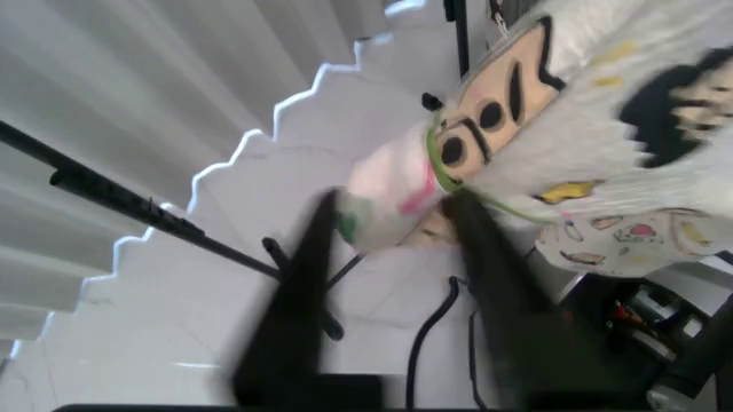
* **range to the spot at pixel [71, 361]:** 1.22 m
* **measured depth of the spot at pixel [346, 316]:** 1.04 m
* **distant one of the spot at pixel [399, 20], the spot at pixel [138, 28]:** The spot at pixel [399, 20]
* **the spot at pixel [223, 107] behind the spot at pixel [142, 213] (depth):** 0.65 m
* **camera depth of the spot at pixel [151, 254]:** 1.30 m
